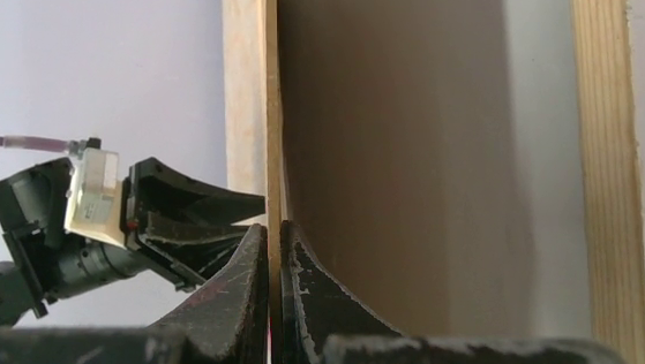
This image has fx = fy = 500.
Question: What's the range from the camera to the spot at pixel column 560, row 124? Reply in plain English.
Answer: Looking through the camera, the spot at pixel column 560, row 124 is about 6.1 inches away.

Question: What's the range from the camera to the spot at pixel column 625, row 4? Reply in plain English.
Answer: Looking through the camera, the spot at pixel column 625, row 4 is about 4.9 inches away.

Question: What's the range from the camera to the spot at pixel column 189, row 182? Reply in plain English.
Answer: Looking through the camera, the spot at pixel column 189, row 182 is about 16.8 inches away.

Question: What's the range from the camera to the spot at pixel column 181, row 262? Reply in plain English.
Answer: Looking through the camera, the spot at pixel column 181, row 262 is about 15.9 inches away.

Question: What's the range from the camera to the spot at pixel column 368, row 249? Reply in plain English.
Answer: Looking through the camera, the spot at pixel column 368, row 249 is about 11.1 inches away.

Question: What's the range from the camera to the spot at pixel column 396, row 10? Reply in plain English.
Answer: Looking through the camera, the spot at pixel column 396, row 10 is about 9.6 inches away.

